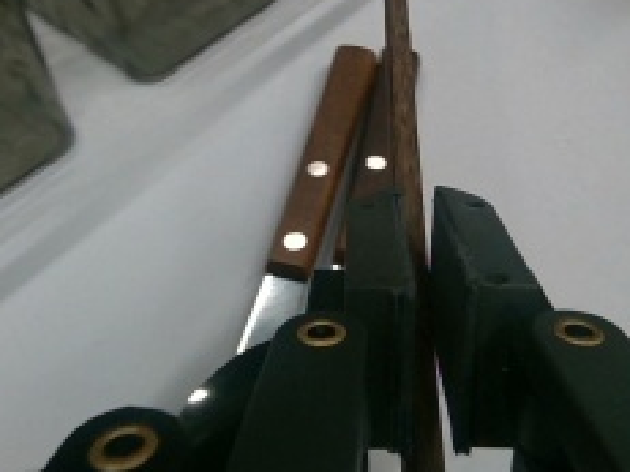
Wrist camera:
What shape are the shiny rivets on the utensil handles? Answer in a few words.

Round, like small discs

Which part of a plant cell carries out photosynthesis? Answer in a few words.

The chloroplast

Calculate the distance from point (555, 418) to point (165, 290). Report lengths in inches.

5.3

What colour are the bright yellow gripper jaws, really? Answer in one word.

Black

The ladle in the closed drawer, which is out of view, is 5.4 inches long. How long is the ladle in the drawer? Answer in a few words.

5.4 inches

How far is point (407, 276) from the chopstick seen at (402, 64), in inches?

2.2

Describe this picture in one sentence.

A gripper's jaws are on either side of a thin brown stick, with wooden-handled utensils lying beside it on a pale surface.

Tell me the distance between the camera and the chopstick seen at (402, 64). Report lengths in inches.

4.6

